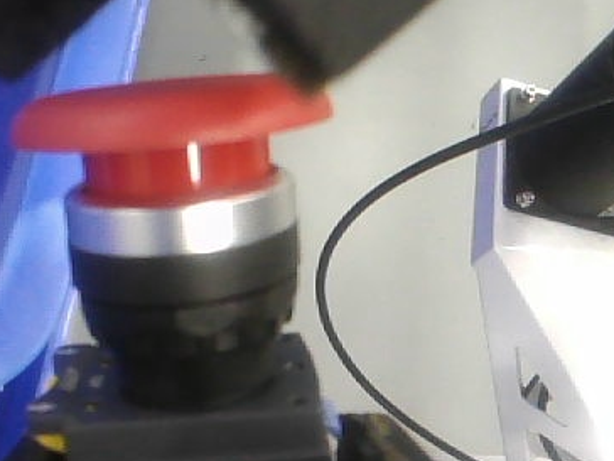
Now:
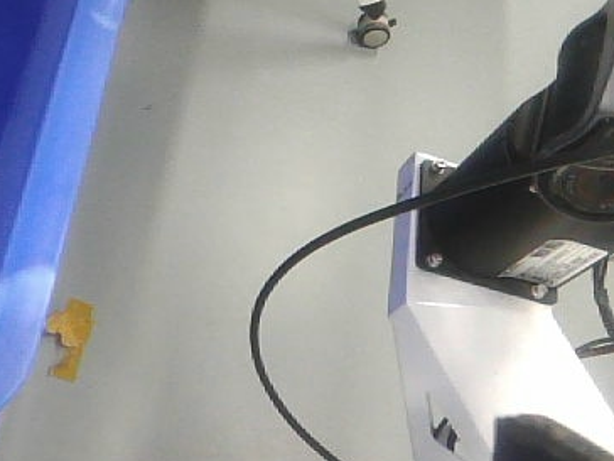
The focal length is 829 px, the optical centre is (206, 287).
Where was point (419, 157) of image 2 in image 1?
[505, 84]
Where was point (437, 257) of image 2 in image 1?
[528, 195]
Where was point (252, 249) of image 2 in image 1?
[315, 203]
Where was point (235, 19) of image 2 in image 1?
out of view
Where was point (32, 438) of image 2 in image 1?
hidden
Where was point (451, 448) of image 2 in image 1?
[542, 408]
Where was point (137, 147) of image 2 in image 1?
hidden
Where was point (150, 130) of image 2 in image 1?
hidden
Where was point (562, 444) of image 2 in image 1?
on the gripper
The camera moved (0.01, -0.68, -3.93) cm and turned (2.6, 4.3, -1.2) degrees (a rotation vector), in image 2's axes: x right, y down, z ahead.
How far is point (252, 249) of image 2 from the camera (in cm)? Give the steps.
Match in image 1: (315, 203)
Lens distortion: small
Without the rotation = (315, 203) rotated by (-2.6, -4.3, 1.2) degrees = (253, 243)
Disparity in y = 243 − 249 = -6 px, too small to triangulate
Depth ≈ 132.2 cm
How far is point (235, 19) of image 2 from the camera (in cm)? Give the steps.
Match in image 1: out of view, so can't triangulate
Depth ≈ 150.4 cm
